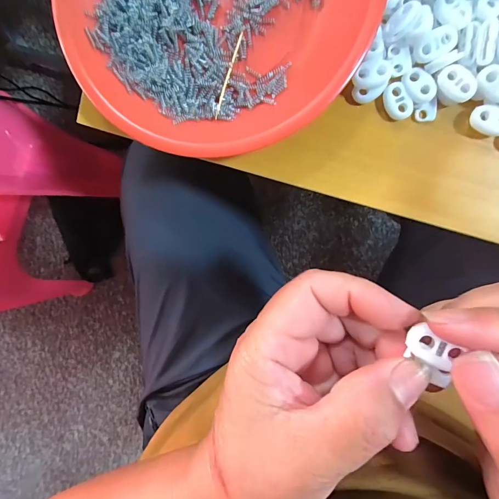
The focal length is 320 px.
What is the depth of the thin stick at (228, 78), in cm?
20.8
